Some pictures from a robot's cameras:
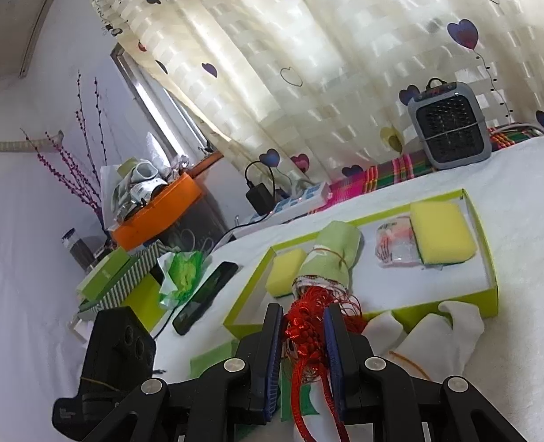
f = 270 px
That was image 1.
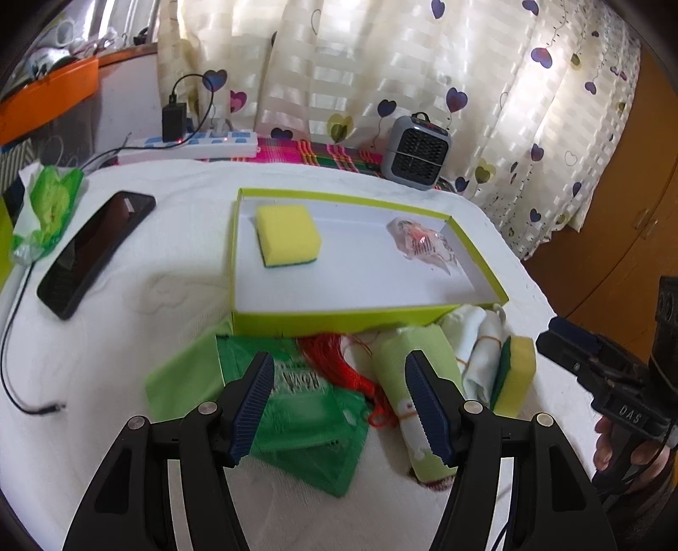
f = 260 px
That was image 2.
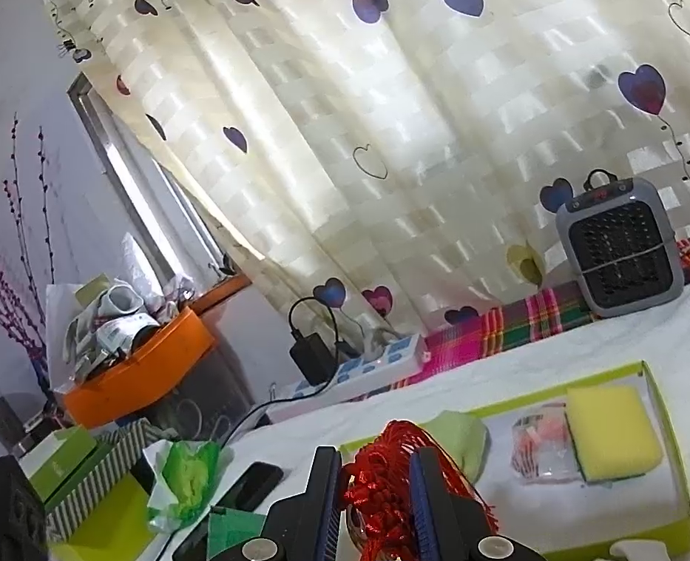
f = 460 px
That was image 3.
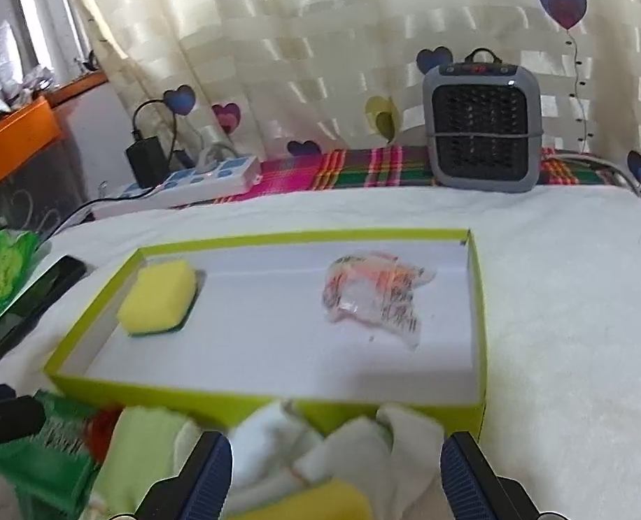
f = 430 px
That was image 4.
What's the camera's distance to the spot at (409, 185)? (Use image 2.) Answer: About 450 millimetres.
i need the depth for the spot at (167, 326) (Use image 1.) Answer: About 474 millimetres.
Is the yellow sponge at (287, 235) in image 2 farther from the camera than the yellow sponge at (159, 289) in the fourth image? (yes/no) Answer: No.
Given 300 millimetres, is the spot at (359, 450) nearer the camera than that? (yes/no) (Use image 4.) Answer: Yes.
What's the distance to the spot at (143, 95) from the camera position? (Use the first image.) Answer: About 726 millimetres.
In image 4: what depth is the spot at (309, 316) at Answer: About 283 millimetres.
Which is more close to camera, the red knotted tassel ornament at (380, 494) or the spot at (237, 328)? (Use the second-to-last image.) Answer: The red knotted tassel ornament at (380, 494).
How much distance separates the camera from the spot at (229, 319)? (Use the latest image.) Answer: About 299 millimetres.
